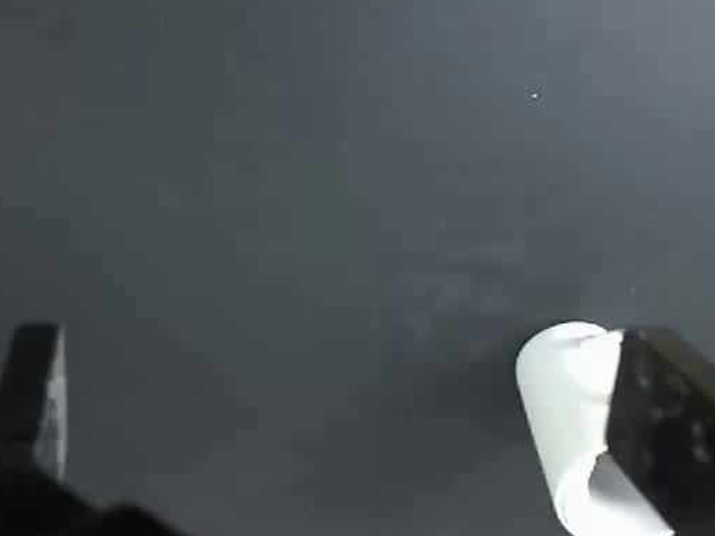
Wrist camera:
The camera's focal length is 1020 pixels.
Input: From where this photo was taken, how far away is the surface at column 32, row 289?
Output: I'd say 0.669 metres.
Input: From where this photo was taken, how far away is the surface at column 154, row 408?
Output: I'd say 0.731 metres.
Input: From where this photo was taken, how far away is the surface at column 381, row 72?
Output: I'd say 0.618 metres.
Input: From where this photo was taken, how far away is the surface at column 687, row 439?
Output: I'd say 0.149 metres.
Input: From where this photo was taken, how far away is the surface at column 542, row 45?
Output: I'd say 0.622 metres.
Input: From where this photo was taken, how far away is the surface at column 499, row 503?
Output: I'd say 0.812 metres.
